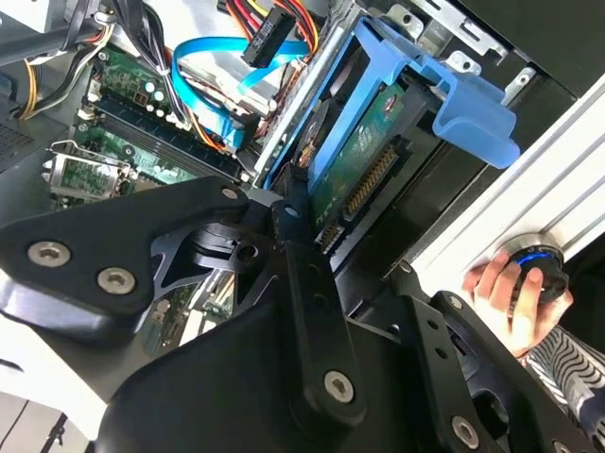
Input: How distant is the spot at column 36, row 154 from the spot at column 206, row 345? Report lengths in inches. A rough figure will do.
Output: 13
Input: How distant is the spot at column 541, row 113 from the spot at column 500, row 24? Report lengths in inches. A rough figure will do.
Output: 2
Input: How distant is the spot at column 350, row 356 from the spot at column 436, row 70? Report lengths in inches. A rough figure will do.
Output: 3
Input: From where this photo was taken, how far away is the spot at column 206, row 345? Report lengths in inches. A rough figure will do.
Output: 3
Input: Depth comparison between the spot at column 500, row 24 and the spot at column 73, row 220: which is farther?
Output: spot at column 500, row 24
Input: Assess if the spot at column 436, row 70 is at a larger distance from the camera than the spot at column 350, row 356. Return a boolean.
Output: true
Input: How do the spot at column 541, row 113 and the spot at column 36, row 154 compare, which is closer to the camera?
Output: spot at column 541, row 113
